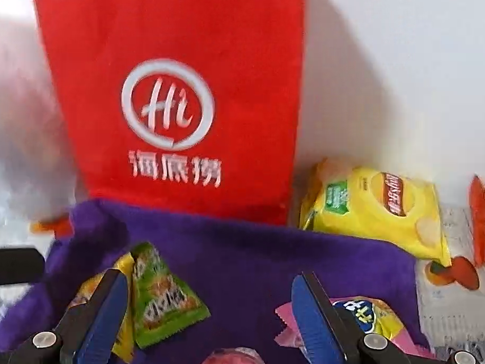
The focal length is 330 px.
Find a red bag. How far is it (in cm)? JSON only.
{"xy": [175, 70], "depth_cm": 24.7}
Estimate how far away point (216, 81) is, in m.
0.245
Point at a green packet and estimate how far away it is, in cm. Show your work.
Location: (166, 307)
Opposite edges: (133, 247), (175, 333)
Span in the image = sqrt((175 - 133)^2 + (333 - 247)^2) = 96 px
Physical span ≈ 8.3 cm
Distance from the camera = focal length * physical span / span in the image = 330 * 8.3 / 96 = 28.5 cm
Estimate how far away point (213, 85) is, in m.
0.248
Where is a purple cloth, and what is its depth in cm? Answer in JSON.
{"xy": [243, 268], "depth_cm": 32.0}
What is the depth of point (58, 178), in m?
0.362
